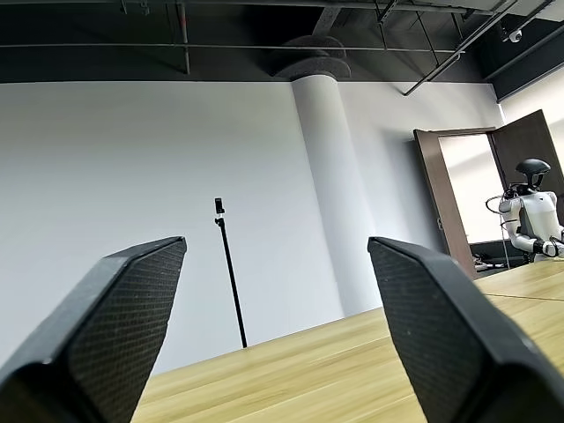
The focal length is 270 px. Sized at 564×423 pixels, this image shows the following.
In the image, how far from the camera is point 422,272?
0.067m

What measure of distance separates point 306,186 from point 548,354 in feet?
6.877

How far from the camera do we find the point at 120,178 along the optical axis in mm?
2061

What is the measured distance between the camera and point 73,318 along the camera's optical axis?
0.181ft

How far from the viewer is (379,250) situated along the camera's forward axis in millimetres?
92

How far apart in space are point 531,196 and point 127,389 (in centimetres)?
185.7

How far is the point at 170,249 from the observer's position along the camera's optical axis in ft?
0.290

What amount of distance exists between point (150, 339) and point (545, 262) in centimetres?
160.9

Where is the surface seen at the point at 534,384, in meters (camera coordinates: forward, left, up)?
(0.043, -0.042, -0.026)

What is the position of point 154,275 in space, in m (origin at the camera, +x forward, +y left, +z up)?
(0.078, 0.037, -0.014)

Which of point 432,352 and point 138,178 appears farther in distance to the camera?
point 138,178

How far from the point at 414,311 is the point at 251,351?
0.886m

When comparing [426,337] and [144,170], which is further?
[144,170]

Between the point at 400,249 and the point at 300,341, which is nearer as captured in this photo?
the point at 400,249

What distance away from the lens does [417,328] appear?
0.071 meters

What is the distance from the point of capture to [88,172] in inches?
79.21

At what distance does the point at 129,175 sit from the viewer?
2.084m

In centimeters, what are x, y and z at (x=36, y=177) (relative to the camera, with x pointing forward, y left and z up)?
(191.2, 175.9, 35.3)

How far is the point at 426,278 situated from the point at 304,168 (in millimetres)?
2506

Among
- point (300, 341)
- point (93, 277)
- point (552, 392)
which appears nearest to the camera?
point (552, 392)

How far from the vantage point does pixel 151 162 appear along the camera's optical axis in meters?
2.149

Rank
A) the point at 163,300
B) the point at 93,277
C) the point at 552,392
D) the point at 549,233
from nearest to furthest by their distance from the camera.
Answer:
the point at 552,392 < the point at 93,277 < the point at 163,300 < the point at 549,233

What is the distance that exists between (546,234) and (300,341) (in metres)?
1.340
